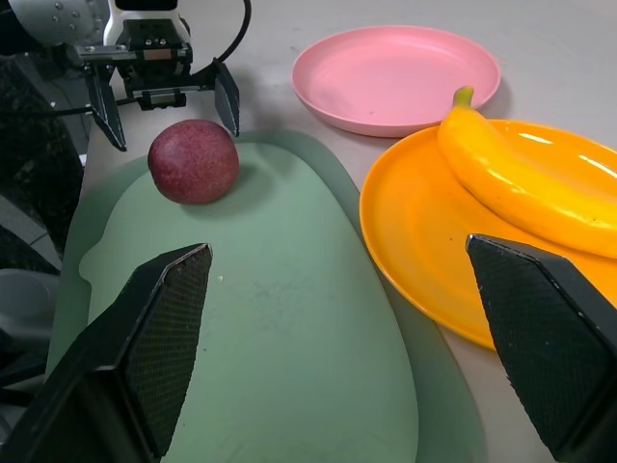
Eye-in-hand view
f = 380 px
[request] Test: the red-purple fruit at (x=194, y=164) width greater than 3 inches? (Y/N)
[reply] N
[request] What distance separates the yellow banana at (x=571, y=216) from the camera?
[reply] 9 inches
